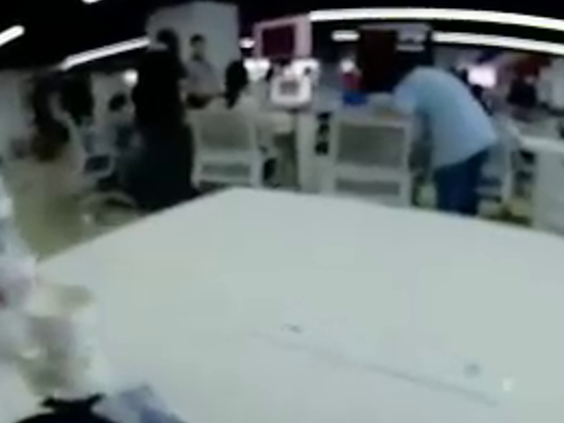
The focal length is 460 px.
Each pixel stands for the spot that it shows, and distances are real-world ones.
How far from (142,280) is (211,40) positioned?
523.2cm

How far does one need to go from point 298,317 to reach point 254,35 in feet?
11.63

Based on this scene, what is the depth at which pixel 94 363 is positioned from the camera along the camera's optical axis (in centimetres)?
41.7

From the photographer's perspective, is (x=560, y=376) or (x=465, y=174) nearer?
(x=560, y=376)

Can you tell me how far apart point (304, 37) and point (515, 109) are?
3.03 m

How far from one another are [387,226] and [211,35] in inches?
200.04

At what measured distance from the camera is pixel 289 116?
377.3 centimetres

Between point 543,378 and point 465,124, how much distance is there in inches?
86.94

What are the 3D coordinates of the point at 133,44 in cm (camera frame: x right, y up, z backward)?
(-174.3, 209.0, -513.4)

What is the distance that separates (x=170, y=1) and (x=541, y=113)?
15.034ft

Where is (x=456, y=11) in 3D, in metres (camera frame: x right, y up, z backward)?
(2.092, 2.512, -4.965)

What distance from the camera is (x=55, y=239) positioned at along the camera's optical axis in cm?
321.9

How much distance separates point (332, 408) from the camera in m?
0.36

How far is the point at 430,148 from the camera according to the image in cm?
252.0

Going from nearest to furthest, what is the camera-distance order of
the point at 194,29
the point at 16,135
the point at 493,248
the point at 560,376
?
the point at 560,376 < the point at 493,248 < the point at 16,135 < the point at 194,29

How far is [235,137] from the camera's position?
3054 mm

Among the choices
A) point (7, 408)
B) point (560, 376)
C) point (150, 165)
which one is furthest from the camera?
point (150, 165)

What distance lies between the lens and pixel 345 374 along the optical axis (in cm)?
41.2

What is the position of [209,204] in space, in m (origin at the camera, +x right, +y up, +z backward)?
(-0.166, 0.017, -1.053)

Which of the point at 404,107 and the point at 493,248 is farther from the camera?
the point at 404,107

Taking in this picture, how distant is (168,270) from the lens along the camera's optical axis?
0.67 meters

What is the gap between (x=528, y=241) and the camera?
2.626 feet

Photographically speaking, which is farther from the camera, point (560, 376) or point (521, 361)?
point (521, 361)
